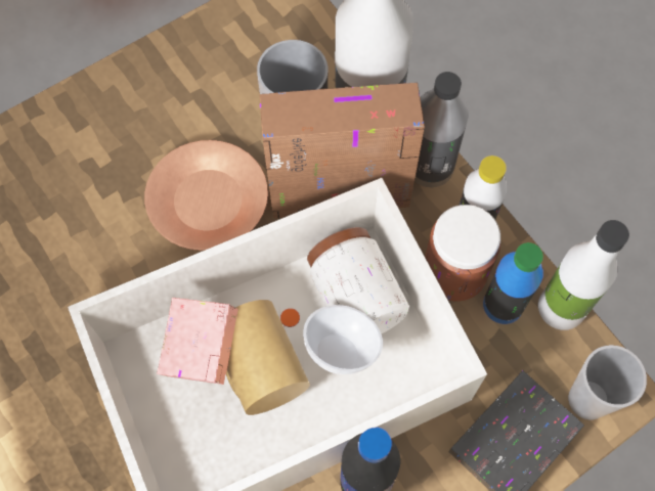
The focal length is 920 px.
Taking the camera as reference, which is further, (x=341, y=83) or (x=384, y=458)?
(x=341, y=83)

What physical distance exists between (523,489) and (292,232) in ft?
1.295

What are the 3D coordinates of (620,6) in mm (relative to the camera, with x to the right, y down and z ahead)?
(693, -565, 2142)

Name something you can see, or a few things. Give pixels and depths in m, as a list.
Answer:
- bottle (441, 130): 1.070 m
- jar (463, 251): 1.037 m
- coin (290, 317): 1.128 m

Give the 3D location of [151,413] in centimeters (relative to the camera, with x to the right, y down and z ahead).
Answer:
(-20.5, 19.7, 108.5)

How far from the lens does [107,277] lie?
1.155 metres

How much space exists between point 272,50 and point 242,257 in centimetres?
27.3

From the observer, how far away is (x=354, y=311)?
3.401 ft

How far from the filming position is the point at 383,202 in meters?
1.073

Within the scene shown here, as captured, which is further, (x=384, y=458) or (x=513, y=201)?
(x=513, y=201)

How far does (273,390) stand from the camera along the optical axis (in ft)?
3.246

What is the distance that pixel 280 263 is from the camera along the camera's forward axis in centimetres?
114.5

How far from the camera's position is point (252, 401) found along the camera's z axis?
0.996 m

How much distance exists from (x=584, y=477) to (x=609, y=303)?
14.15 inches

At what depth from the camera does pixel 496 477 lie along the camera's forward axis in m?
1.034

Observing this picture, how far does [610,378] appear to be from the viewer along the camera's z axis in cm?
106.4

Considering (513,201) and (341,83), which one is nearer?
(341,83)

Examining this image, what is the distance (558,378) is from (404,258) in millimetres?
239
